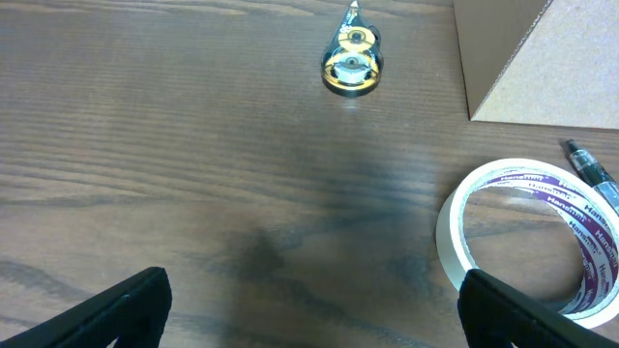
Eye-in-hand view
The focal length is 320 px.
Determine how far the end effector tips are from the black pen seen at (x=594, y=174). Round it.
About 20 cm straight-line.
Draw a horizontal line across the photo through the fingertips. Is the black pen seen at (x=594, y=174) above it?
Yes.
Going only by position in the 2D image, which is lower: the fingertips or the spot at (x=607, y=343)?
In the 2D image, the spot at (x=607, y=343) appears lower than the fingertips.
